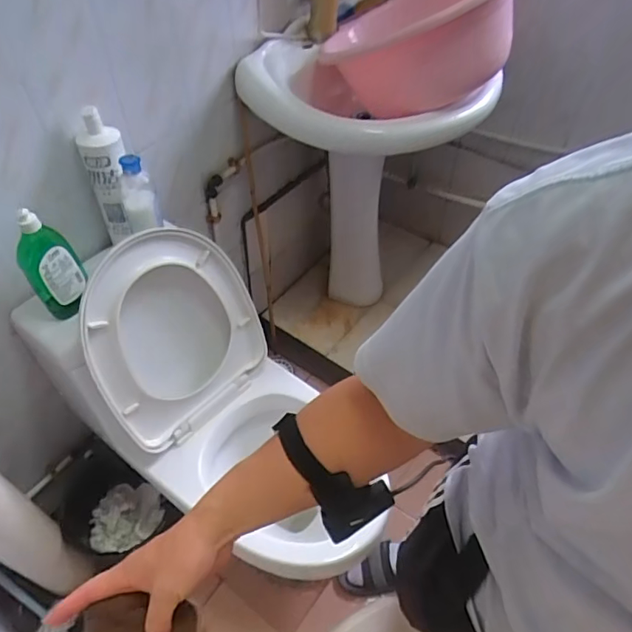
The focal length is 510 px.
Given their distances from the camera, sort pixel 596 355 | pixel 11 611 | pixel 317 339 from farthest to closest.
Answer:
pixel 317 339 → pixel 11 611 → pixel 596 355

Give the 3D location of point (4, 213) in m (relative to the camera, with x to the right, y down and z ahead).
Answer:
(-0.552, -0.182, 0.906)

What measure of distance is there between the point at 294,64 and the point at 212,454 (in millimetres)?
981

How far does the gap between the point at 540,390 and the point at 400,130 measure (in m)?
0.86

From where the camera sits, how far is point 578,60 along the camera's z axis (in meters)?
1.29

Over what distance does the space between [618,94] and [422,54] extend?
78.2 centimetres

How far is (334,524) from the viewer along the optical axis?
18.66 inches

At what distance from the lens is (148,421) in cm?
97.8

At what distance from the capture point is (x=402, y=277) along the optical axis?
5.793ft

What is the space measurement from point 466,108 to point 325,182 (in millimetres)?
596

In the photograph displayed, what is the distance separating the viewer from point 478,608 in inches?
18.05

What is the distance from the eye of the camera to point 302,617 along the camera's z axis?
3.883 ft

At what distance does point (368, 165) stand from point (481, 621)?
1237 mm

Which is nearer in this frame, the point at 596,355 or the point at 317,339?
the point at 596,355

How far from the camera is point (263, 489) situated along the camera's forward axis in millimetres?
451

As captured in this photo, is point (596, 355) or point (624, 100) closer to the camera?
point (596, 355)

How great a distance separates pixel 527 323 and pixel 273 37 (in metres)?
1.07

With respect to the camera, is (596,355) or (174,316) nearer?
(596,355)

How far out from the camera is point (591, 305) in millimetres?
225

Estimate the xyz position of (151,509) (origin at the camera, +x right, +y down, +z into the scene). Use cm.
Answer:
(-39.2, 46.3, 122.4)

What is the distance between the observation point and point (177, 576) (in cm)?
43.5

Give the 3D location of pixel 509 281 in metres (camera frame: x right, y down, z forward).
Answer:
(0.094, -0.017, 0.249)

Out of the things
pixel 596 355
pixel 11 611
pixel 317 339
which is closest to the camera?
pixel 596 355
